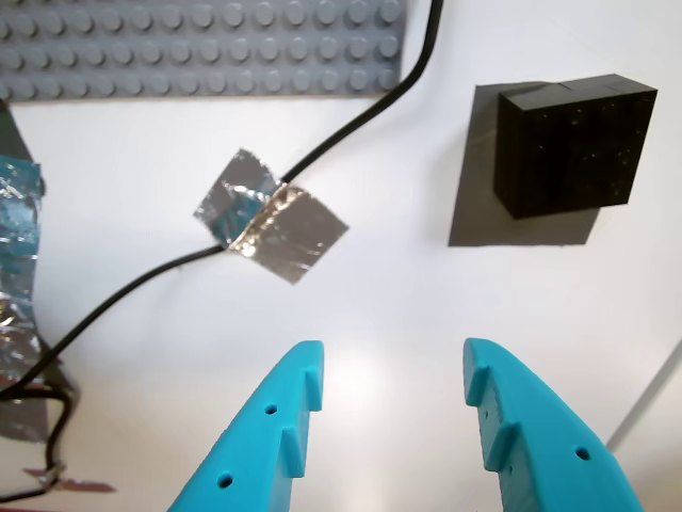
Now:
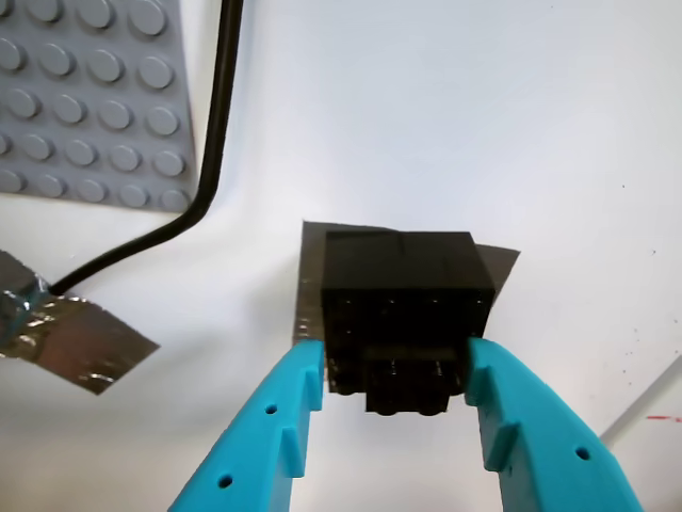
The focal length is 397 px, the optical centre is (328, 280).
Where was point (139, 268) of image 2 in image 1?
[344, 154]
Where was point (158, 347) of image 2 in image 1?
[347, 228]
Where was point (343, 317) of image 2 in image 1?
[532, 140]
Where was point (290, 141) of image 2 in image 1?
[474, 17]
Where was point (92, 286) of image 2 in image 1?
[310, 174]
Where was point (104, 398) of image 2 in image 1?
[300, 287]
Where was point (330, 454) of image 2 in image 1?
[478, 329]
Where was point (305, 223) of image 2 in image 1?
[477, 88]
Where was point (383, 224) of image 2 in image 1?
[542, 80]
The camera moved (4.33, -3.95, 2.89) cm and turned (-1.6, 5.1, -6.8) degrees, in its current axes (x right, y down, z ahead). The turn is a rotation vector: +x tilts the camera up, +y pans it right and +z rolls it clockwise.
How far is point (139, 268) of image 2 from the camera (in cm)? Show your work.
Same point in image 1: (344, 154)
Lens distortion: small
Without the rotation = (344, 154) rotated by (1.6, -5.1, 6.8) degrees = (324, 143)
Shift in x = 324 - 139 = 185 px
Pixels from centre = 324 - 328 = -4 px
Depth = (focal length * move right - pixels from centre * move ahead) / shift = (397 * 4.33 - (-4) * 2.89) / 185 = (1719.01 - (-11.56)) / 185 = 1730.57 / 185 = 9.4 cm
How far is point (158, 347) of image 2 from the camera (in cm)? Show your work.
Same point in image 1: (347, 228)
Lens distortion: small
Without the rotation = (347, 228) rotated by (1.6, -5.1, 6.8) degrees = (318, 217)
Shift in x = 318 - 158 = 160 px
Pixels from centre = 318 - 328 = -10 px
Depth = (focal length * move right - pixels from centre * move ahead) / shift = (397 * 4.33 - (-10) * 2.89) / 160 = (1719.01 - (-28.9)) / 160 = 1747.91 / 160 = 10.9 cm
